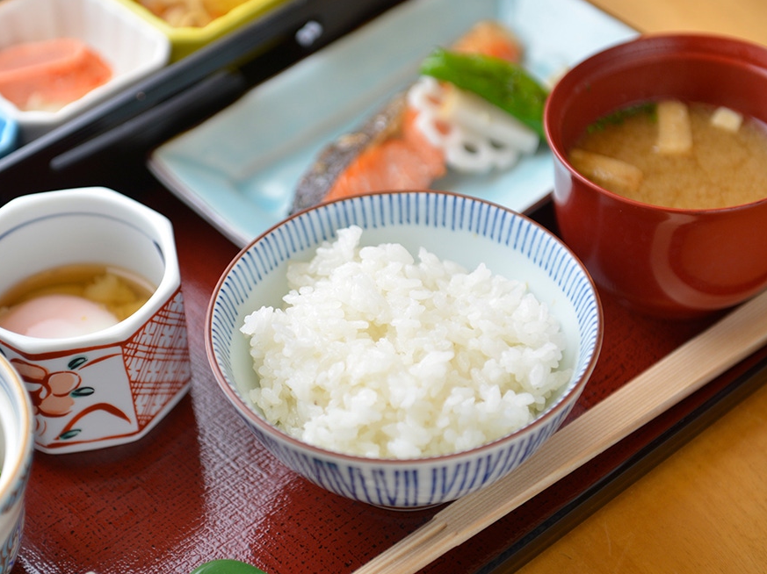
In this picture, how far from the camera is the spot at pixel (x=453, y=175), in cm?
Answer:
53.3cm.
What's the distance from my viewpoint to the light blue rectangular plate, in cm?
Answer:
56.2cm.
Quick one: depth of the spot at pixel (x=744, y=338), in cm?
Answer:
43.5cm.
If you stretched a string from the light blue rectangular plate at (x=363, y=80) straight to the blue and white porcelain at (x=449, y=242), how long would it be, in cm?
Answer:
14.3cm.
